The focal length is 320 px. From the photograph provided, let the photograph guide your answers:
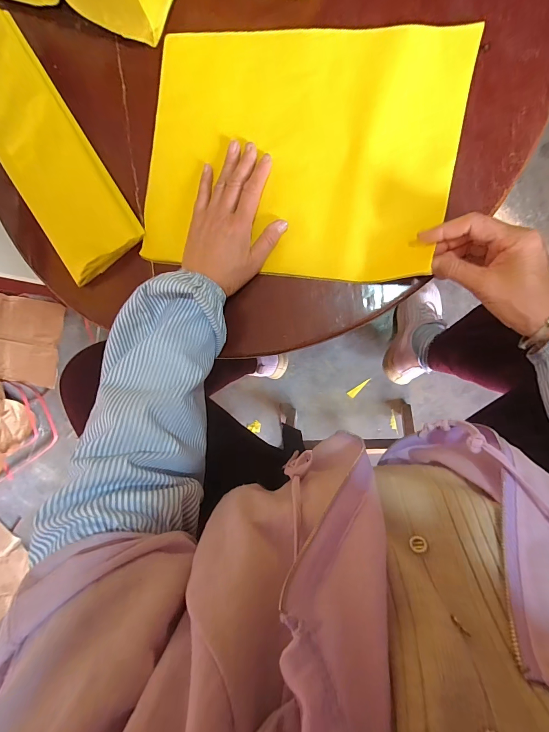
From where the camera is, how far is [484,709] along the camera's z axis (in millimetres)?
140

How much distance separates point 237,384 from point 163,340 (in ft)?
1.955

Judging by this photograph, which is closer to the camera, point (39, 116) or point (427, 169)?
point (427, 169)

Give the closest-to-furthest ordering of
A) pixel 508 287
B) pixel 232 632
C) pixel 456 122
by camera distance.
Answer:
pixel 232 632, pixel 508 287, pixel 456 122

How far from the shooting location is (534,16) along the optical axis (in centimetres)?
32.7

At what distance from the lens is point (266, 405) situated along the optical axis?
92.4cm

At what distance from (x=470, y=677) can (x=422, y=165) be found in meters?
0.423

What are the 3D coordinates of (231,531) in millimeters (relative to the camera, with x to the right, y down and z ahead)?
(-28, 109, 212)

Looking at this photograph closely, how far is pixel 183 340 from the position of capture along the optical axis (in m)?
0.330

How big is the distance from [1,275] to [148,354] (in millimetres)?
562

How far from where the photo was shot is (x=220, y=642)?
0.476ft

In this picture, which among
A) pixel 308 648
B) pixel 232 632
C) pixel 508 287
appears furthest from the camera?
pixel 508 287

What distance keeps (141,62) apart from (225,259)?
0.953ft

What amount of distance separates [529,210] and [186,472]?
38.99 inches

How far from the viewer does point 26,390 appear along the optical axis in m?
1.059

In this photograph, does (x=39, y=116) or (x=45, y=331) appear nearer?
(x=39, y=116)

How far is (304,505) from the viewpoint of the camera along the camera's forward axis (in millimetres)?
226

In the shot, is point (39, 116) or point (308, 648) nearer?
point (308, 648)

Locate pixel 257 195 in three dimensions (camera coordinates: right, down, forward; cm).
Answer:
(-1.9, -19.3, 36.6)

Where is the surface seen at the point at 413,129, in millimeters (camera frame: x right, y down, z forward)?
(152, -258, 351)

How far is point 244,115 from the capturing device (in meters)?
0.380

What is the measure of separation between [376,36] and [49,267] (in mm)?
480

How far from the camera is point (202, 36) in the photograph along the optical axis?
1.246ft
